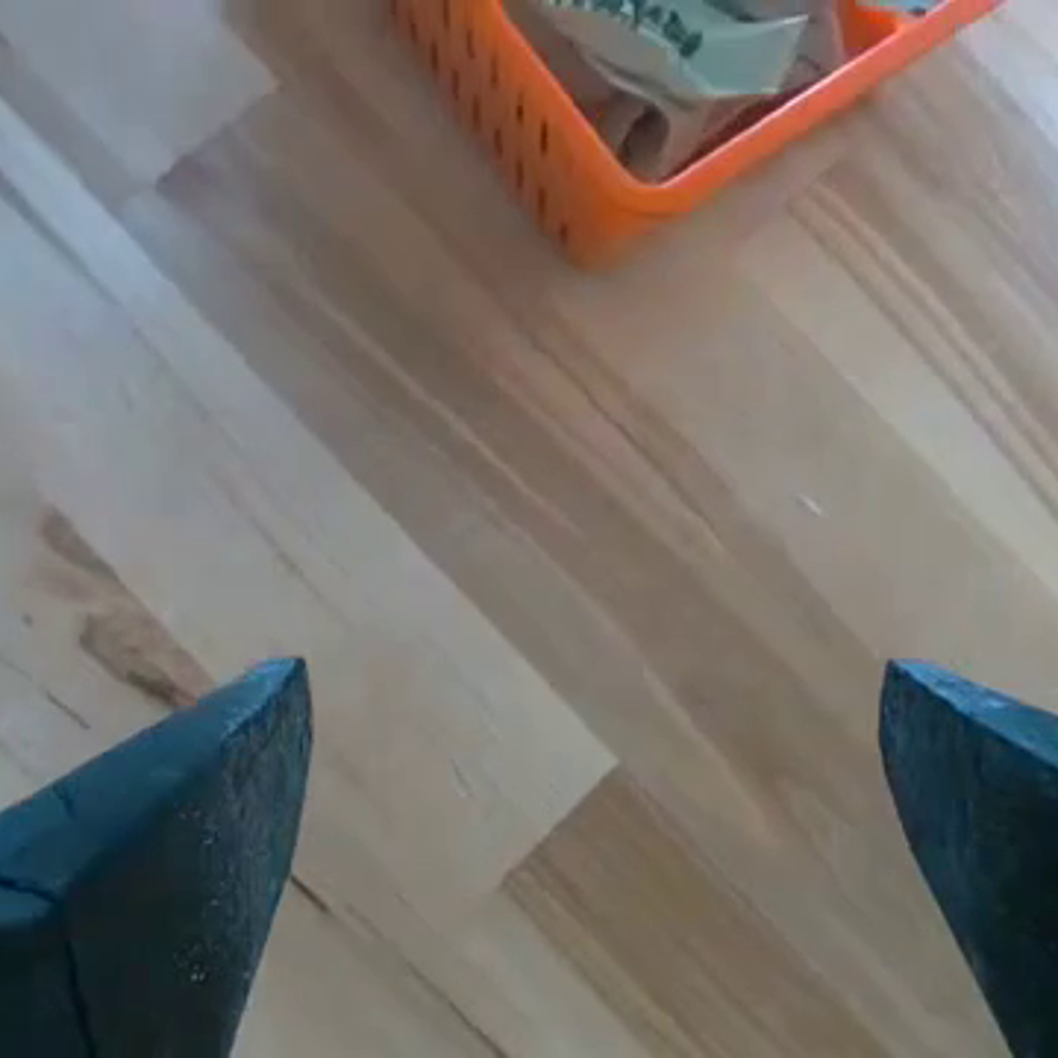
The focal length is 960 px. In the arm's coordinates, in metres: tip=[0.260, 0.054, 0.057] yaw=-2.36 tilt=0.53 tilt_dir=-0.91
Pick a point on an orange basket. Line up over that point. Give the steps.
Orange basket: pixel (583, 195)
Going straight down, the gripper lands at: (546, 693)
Gap right in the image ≈ 0.002 m
Gap up in the image ≈ 0.078 m
Image right, in the arm's axes = (cos(yaw), sin(yaw)) = (cos(-2.36), sin(-2.36)) = (-0.710, -0.704)
Image up, in the arm's axes = (-sin(yaw), cos(yaw)) = (0.704, -0.710)
Move = gap right × image right + gap up × image up = 0.002 × (-0.710, -0.704) + 0.078 × (0.704, -0.710) = (0.053, -0.057) m
Goal = tip + move = (0.260, 0.054) + (0.053, -0.057) = (0.313, -0.003) m
Length of the move = √(0.053² + (-0.057)²) = 0.078 m
Already lined up (within 0.02 m)? 0.078 ≥ 0.02, so no
